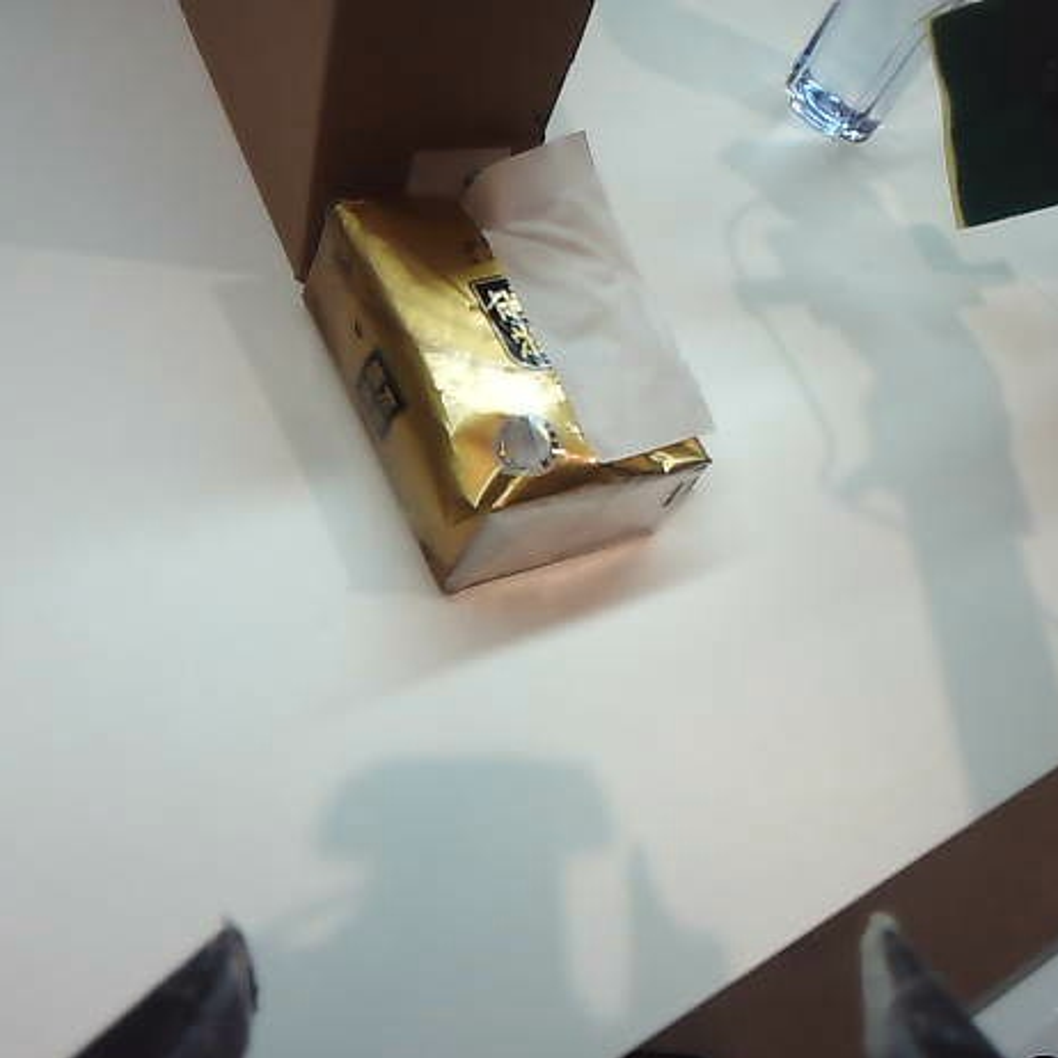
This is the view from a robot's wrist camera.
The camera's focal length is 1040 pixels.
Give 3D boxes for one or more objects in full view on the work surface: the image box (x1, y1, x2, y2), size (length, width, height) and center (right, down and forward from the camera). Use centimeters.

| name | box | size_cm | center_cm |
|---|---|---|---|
| gold tissue pack | [305, 197, 710, 591] | [13.7, 9.7, 6.4] | [-1.2, -5.4, 39.7] |

